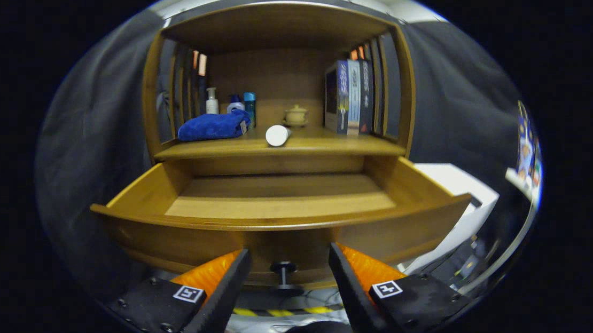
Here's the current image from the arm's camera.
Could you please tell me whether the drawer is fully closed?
No, it is open.

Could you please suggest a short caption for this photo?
Gripper facing an open wooden drawer

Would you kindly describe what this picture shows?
A two-fingered gripper faces a wooden cabinet with an open, empty-looking drawer, and the shelf above holds books, bottles, a blue cloth and a small lidded pot.

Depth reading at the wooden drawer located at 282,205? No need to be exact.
approximately 13 inches

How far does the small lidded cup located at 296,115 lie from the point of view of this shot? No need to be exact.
approximately 21 inches

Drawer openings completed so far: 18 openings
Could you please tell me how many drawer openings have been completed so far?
18 openings

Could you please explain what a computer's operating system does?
An operating system manages a computer's hardware and lets other programs run on it.

